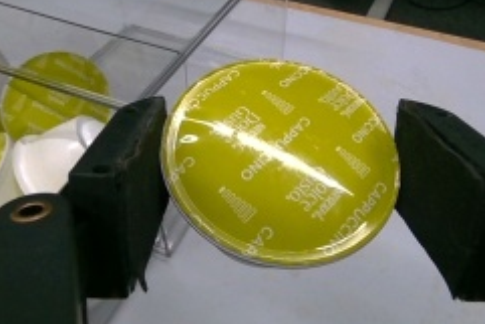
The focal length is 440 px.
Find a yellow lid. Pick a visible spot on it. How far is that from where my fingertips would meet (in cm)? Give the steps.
Where the fingertips would meet: at (279, 150), depth ≈ 11.2 cm
Yellow lid: at (282, 162), depth ≈ 8.9 cm
Ahead = object depth - fingertip depth = 8.9 - 11.2 = -2.3 cm
Right of the fingertips ≈ -0.1 cm
Down from the fingertips ≈ 0.1 cm
Total distance = √(ahead² + right² + down²) = √((-2.3)² + (-0.1)² + 0.1²) = 2.3 cm
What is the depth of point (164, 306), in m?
0.221
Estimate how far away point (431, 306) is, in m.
0.223
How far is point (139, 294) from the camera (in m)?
0.225
